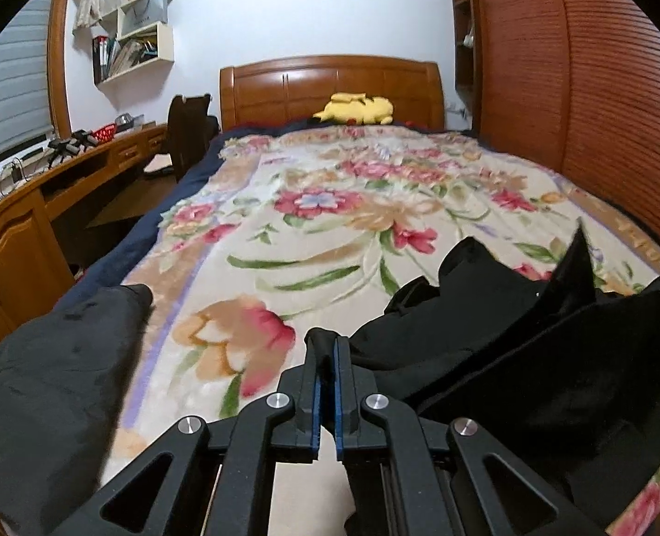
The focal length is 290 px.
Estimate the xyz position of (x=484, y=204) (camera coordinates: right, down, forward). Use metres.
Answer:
(0.369, -0.153, 0.604)

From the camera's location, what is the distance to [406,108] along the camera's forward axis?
1591mm

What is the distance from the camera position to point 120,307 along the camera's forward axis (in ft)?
0.94

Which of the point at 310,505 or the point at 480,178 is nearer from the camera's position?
the point at 310,505

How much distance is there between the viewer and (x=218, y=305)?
0.36m

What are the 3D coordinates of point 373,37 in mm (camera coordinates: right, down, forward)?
(283, -1501, 1405)

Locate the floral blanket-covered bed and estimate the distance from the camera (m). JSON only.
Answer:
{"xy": [336, 224], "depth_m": 0.536}

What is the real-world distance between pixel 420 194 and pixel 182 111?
37.93 inches

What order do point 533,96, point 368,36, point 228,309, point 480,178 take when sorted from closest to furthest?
point 228,309, point 480,178, point 533,96, point 368,36

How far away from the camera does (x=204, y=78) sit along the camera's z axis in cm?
143.9

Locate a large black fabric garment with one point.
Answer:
[545,358]

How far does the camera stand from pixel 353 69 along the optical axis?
1.48 m

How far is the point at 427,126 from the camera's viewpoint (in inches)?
65.05

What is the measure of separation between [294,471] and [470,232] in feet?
1.62

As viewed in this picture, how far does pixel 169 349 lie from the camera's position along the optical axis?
0.29m

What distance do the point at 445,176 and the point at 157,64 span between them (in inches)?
72.37

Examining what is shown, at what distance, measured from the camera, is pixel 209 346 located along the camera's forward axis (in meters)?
0.30

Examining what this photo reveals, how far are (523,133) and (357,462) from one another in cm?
152.8

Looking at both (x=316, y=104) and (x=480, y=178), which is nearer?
(x=480, y=178)
